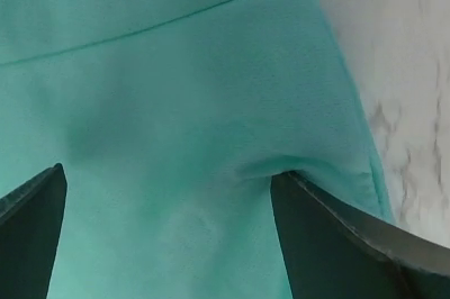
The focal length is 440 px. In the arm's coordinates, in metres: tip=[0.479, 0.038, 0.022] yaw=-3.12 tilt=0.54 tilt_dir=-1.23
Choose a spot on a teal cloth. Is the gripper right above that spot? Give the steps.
Teal cloth: pixel (101, 10)
Where the gripper would land: (170, 173)
Gap right in the image ≈ -0.022 m
Gap up in the image ≈ 0.054 m
Image right, in the arm's axes = (cos(yaw), sin(yaw)) = (cos(-3.12), sin(-3.12)) = (-1.000, -0.022)
Image up, in the arm's axes = (-sin(yaw), cos(yaw)) = (0.022, -1.000)
Move = gap right × image right + gap up × image up = -0.022 × (-1.000, -0.022) + 0.054 × (0.022, -1.000) = (0.023, -0.054) m
Goal = tip + move = (0.479, 0.038) + (0.023, -0.054) = (0.502, -0.016) m
Distance to move = √(0.023² + (-0.054)²) = 0.059 m
Lined up (within 0.02 m)? 0.059 ≥ 0.02, so no
